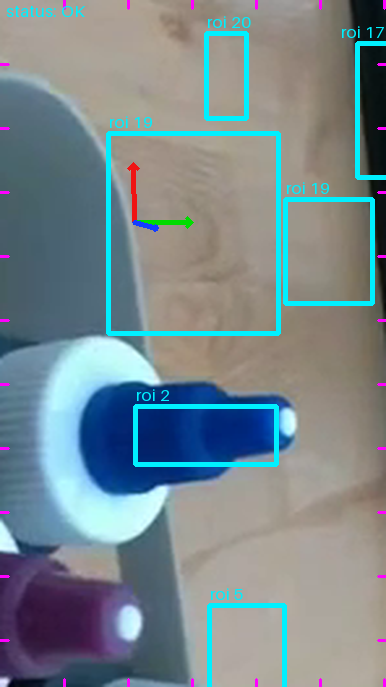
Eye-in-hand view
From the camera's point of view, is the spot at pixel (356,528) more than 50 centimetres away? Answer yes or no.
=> No.
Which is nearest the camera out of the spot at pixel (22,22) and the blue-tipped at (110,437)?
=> The blue-tipped at (110,437).
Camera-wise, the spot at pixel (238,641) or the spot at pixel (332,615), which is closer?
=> The spot at pixel (238,641).
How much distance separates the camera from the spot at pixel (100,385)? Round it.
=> ~10 centimetres.
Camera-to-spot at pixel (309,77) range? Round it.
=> ~38 centimetres.
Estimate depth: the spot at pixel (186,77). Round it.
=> ~31 centimetres.
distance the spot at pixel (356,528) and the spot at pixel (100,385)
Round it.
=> ~28 centimetres.
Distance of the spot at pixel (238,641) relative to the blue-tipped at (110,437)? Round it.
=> ~21 centimetres.
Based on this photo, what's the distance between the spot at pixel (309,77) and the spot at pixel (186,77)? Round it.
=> ~9 centimetres.
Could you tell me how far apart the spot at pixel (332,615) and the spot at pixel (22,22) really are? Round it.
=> ~24 centimetres.
